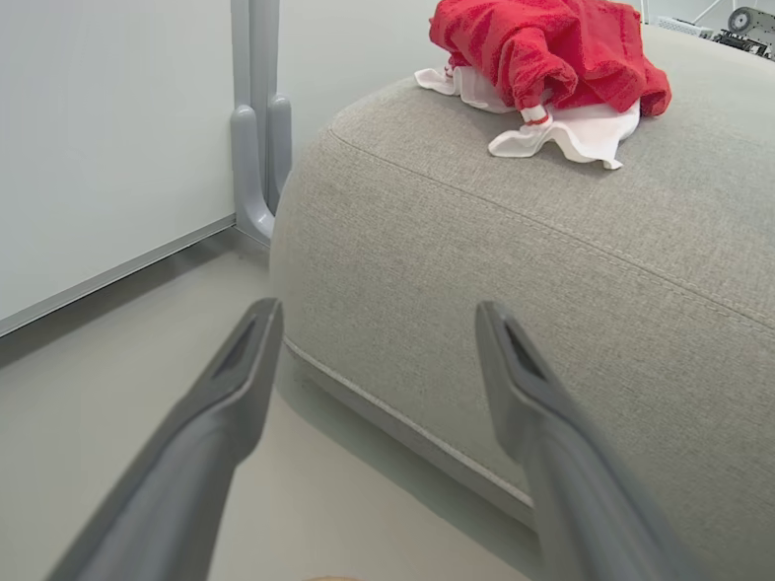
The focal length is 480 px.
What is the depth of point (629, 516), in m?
0.06
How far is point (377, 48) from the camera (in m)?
0.82
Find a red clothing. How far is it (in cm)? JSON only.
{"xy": [542, 36], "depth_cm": 31.6}
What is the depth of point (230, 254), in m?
0.77
